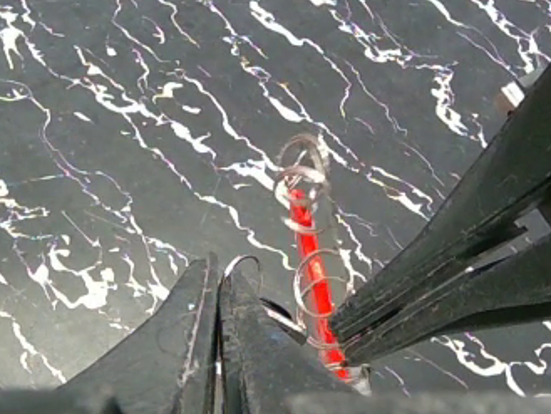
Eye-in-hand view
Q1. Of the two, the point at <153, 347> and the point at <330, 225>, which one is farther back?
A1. the point at <330, 225>

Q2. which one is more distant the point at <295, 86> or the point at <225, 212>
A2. the point at <295, 86>

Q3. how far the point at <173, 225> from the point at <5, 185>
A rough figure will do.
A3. approx. 10cm

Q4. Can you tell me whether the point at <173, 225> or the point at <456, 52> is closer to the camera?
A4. the point at <173, 225>

